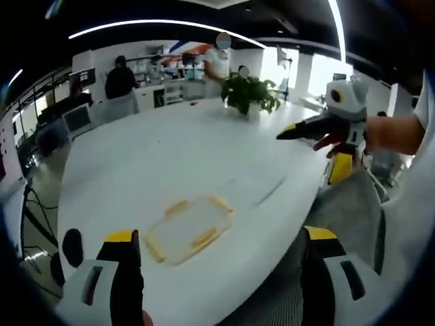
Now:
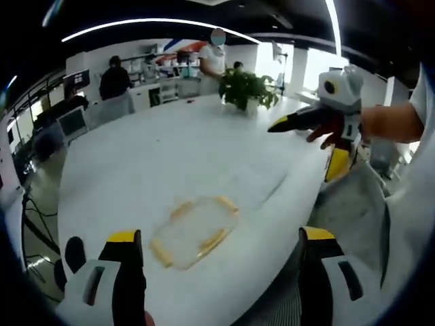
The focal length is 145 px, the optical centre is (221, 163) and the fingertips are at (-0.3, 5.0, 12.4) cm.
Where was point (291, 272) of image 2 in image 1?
[283, 271]
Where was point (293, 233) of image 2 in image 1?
[287, 235]
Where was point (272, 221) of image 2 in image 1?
[267, 223]
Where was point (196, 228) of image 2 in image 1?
[190, 226]
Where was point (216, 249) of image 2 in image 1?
[209, 247]
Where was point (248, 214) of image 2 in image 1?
[243, 215]
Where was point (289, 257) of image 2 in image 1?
[282, 257]
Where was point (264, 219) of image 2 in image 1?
[259, 221]
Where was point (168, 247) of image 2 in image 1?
[162, 243]
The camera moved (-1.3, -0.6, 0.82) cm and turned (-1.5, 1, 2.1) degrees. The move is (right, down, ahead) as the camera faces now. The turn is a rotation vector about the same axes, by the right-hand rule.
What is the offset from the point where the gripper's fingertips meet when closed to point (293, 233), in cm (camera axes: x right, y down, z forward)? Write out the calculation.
Match in image 1: (287, 235)
Lens distortion: too large to triangulate
Depth by eye ≈ 26.5 cm
Right of the camera ≈ 16.1 cm
Down from the camera ≈ 15.8 cm
Offset = (right, down, depth) - fingertips = (16.1, 15.8, 26.5) - (-0.3, 5.0, 12.4) = (16.4, 10.8, 14.1) cm
Between the fingers? no
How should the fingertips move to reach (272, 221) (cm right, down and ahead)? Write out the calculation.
Match in image 1: (267, 223)
Lens distortion: small
Without the rotation = (267, 223) rotated by (1.5, -1, -2.1) degrees = (266, 217)
Parallax in x = 266 - 272 = -6 px, too small to triangulate
Depth by eye ≈ 29.4 cm
Right of the camera ≈ 11.7 cm
Down from the camera ≈ 13.3 cm
Offset = (right, down, depth) - fingertips = (11.7, 13.3, 29.4) - (-0.3, 5.0, 12.4) = (12.0, 8.3, 17.0) cm
Between the fingers? no
